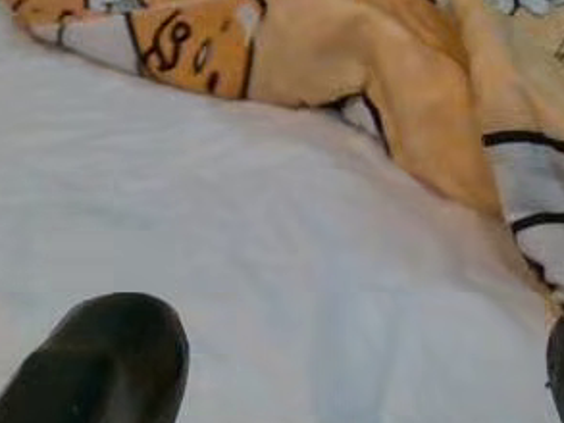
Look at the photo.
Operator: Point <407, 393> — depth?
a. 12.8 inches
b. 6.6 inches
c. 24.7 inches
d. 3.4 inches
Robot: a. 12.8 inches
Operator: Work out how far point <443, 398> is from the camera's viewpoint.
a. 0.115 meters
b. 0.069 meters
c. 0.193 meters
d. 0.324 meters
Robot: d. 0.324 meters
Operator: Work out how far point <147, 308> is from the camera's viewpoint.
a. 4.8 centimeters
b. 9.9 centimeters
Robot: b. 9.9 centimeters
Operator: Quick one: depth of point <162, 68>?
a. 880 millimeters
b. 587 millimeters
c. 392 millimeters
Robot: b. 587 millimeters
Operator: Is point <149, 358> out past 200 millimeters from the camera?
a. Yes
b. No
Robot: b. No
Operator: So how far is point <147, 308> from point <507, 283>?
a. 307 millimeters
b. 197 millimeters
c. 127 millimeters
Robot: a. 307 millimeters
